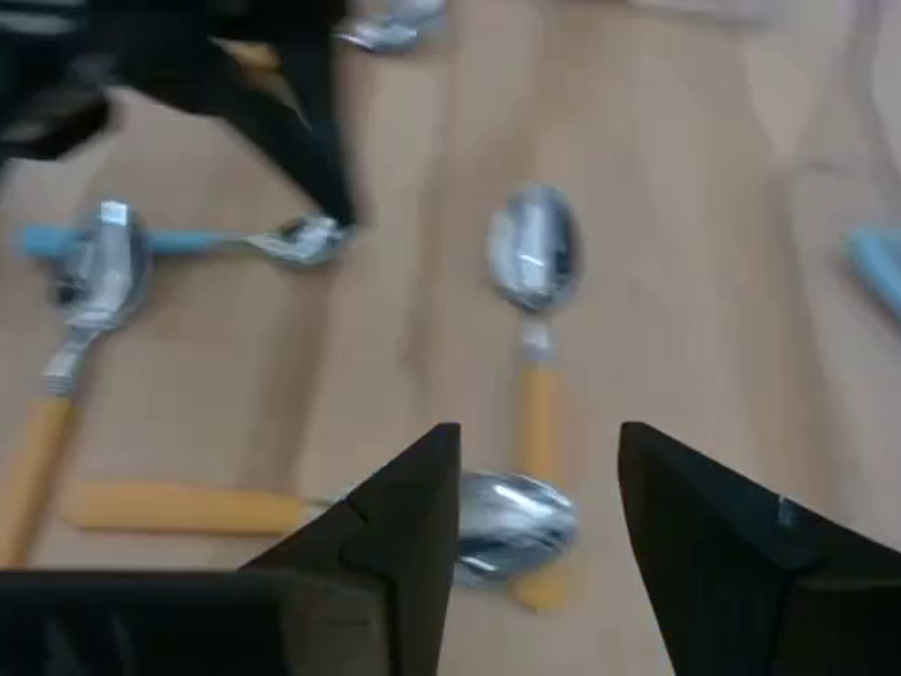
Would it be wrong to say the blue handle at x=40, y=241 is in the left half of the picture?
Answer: no
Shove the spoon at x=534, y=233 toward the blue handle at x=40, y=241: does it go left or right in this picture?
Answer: left
